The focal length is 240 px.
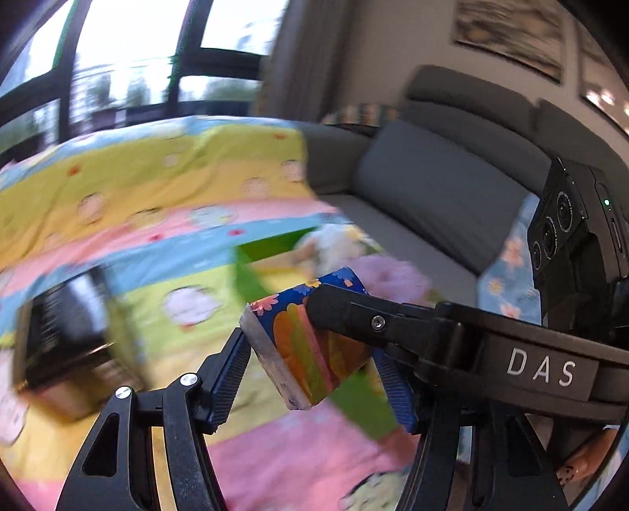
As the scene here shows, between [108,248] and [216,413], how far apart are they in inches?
16.95

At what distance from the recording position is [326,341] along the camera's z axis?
97mm

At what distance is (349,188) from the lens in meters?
0.82

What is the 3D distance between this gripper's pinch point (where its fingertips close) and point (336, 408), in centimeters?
13.7

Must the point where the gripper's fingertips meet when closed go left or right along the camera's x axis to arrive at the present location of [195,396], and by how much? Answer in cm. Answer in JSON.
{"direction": "left", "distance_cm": 3.9}

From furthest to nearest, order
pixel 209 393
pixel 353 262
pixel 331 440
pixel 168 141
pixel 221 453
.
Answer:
pixel 168 141 → pixel 353 262 → pixel 331 440 → pixel 221 453 → pixel 209 393

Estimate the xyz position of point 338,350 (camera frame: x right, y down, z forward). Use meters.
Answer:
(0.011, 0.034, 0.098)

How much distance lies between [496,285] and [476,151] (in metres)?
0.44

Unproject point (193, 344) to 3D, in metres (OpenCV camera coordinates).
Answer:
(-0.135, 0.086, 0.244)

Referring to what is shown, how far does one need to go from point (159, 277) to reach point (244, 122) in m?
0.47

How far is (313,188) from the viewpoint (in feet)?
2.35

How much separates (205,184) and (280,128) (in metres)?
0.27

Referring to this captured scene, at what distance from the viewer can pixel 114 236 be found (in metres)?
0.34

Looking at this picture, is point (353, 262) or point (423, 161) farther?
point (423, 161)

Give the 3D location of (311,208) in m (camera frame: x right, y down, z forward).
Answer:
(-0.002, -0.152, 0.592)

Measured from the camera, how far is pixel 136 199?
41.7cm

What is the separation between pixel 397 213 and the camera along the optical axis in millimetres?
694

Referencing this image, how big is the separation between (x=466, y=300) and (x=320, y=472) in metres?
0.45

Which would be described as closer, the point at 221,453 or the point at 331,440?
the point at 221,453

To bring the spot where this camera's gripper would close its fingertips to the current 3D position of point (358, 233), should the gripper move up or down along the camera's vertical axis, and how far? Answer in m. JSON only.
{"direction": "up", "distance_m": 0.085}

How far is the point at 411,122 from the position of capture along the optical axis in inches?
28.51

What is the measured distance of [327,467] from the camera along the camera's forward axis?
0.536 ft

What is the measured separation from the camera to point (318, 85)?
0.90 m

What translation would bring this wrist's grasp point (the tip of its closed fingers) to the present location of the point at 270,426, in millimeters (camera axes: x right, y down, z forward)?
(-39, 112, 60)

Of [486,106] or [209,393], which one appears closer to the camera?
[209,393]

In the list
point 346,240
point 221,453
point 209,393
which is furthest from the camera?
point 346,240

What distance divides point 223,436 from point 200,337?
119 millimetres
